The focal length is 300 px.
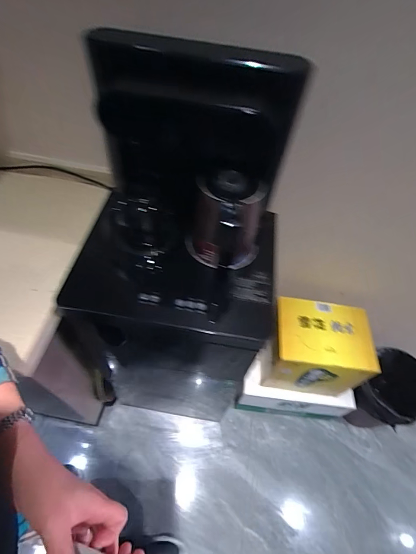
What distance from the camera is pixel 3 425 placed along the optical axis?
1.028ft

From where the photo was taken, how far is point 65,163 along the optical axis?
77.1 centimetres

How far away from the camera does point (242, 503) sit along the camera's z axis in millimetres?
1082

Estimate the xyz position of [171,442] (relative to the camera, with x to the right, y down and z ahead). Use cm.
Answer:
(-13.9, 63.8, 117.1)

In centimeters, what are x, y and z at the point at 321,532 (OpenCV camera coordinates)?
(39.1, 88.2, 104.9)

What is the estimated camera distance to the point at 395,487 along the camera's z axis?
3.746 ft

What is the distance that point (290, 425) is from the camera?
1.239 meters

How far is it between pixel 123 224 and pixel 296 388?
2.666 feet

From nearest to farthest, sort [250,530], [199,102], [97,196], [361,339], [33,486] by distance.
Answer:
1. [33,486]
2. [199,102]
3. [97,196]
4. [361,339]
5. [250,530]

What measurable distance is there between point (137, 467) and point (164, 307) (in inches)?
33.63

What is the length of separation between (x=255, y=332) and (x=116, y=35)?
541mm

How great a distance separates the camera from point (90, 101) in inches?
23.62

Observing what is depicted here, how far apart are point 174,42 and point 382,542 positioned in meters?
1.552

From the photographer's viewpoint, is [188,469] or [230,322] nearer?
[230,322]

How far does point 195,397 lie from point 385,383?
747mm

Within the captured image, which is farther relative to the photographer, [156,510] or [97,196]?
[156,510]

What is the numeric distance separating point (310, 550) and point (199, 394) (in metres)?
0.627

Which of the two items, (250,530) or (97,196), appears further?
(250,530)

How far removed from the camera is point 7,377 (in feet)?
1.154

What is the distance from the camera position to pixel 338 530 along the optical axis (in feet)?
3.454

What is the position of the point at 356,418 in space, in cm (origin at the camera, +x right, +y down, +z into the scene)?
(59.5, 56.5, 121.4)

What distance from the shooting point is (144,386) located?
131.9 centimetres

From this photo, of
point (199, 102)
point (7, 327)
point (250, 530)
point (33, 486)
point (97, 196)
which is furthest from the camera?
point (250, 530)
